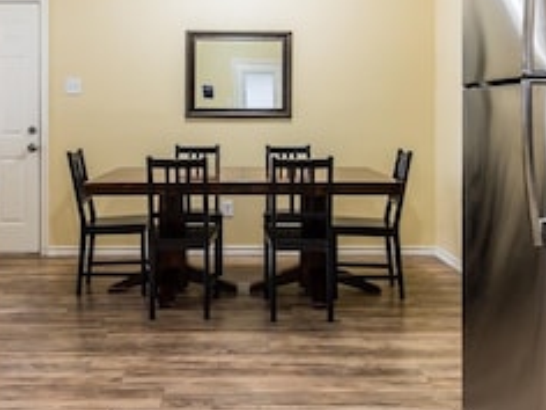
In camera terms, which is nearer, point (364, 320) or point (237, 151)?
point (364, 320)

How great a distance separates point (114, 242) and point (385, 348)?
273 cm

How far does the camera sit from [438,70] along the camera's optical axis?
5471 millimetres

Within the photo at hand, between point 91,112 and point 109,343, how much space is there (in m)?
2.47

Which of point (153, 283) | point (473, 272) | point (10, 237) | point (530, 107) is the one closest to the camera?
point (530, 107)

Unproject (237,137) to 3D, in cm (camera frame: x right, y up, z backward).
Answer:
(-28, 52, -553)

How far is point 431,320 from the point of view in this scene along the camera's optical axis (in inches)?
157

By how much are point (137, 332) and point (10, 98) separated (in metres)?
2.62

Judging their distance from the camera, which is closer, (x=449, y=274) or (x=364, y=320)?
(x=364, y=320)

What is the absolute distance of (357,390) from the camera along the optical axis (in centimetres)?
299

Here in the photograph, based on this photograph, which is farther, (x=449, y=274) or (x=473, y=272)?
(x=449, y=274)

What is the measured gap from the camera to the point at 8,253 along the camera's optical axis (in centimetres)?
552

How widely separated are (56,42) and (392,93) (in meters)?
2.60

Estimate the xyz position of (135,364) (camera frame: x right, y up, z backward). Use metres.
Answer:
(-0.61, -0.69, -3.23)

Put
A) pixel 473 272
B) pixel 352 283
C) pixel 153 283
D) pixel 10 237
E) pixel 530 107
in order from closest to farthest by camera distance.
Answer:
pixel 530 107, pixel 473 272, pixel 153 283, pixel 352 283, pixel 10 237

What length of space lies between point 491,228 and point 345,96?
134 inches

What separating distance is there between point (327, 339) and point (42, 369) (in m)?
1.35

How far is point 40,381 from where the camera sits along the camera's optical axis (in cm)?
300

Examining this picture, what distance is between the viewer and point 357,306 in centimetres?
427

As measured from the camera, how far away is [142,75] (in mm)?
5450

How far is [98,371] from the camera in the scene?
3.13 m

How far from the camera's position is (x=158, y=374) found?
3.13 metres

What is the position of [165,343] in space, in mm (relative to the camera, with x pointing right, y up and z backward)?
(-522, -655, -3537)
